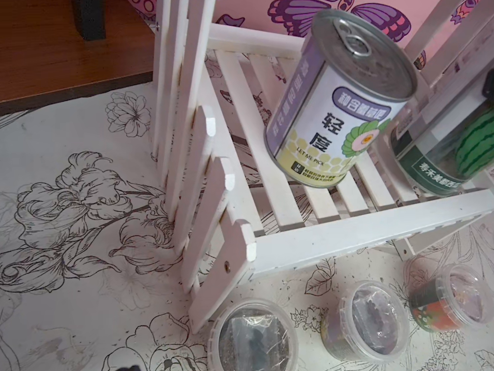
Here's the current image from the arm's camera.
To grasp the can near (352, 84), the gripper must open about 0.063 m.
